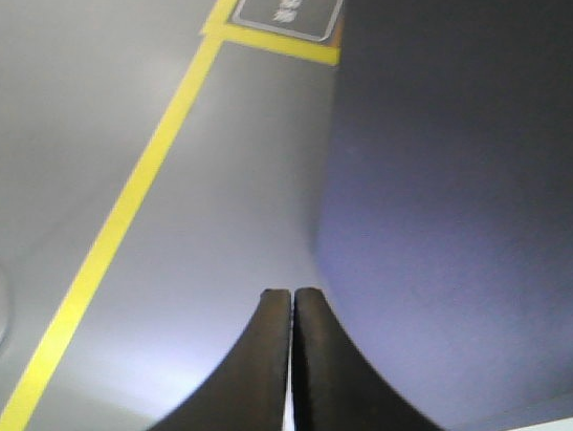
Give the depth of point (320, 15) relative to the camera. 4.8 ft
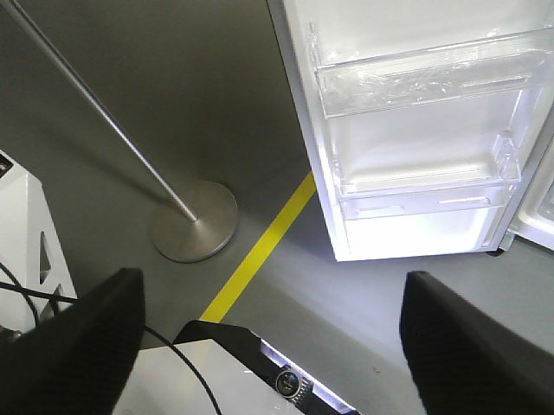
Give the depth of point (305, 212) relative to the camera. 4.2 ft
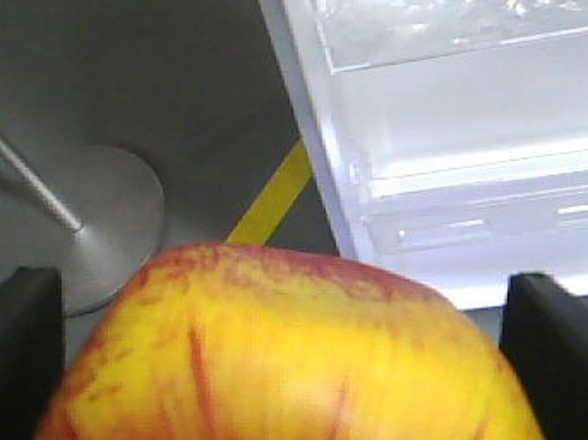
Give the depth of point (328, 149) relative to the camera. 2.3 ft
